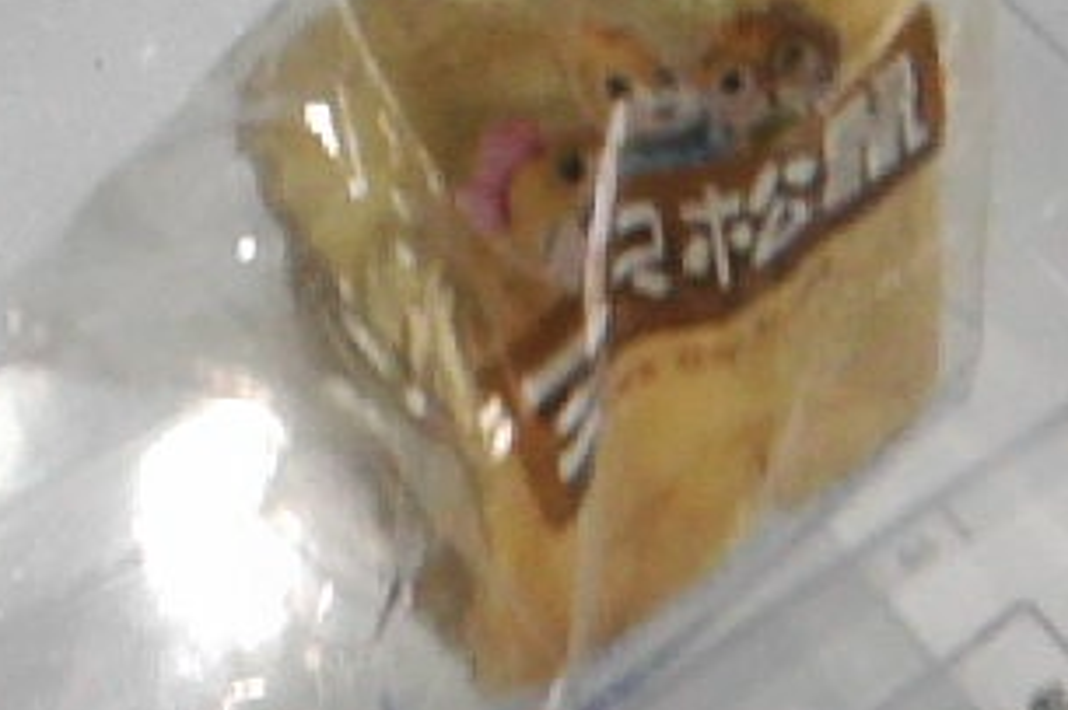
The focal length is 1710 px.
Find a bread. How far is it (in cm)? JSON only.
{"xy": [600, 169], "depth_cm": 15.7}
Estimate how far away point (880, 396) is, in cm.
21.1
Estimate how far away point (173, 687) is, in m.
0.33
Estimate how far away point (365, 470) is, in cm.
19.2
